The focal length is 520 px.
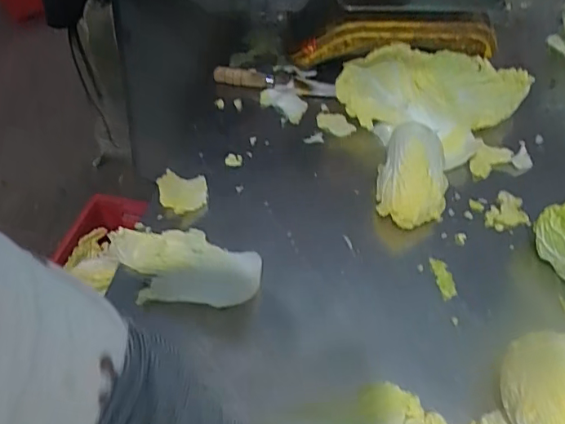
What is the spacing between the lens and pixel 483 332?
0.584m

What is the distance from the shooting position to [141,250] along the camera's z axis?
0.648 m

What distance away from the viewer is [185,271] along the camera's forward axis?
1.997ft

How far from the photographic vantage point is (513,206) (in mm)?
686

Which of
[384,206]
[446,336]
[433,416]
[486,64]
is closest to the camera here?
[433,416]

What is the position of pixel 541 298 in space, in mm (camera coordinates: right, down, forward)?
(303, 102, 607)

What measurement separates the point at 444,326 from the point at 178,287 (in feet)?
1.009

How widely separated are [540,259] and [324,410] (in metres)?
0.324

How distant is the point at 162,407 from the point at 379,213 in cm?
47.3

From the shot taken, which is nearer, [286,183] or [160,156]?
[286,183]

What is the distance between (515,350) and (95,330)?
41.9 centimetres

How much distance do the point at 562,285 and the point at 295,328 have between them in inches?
12.72

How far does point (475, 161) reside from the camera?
2.399 ft

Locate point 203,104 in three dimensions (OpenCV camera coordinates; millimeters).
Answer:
(-122, -166, 805)

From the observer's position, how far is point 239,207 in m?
0.687

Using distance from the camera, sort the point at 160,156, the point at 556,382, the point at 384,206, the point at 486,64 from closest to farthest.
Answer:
1. the point at 556,382
2. the point at 384,206
3. the point at 486,64
4. the point at 160,156

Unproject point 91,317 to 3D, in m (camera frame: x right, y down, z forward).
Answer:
(-0.083, 0.046, 0.225)

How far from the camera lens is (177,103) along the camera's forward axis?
846 mm

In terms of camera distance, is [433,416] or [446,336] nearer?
[433,416]

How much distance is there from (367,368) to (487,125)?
41.1 cm

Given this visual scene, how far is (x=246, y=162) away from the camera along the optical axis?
0.737 meters

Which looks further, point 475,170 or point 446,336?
point 475,170

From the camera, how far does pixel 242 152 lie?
74.1 cm
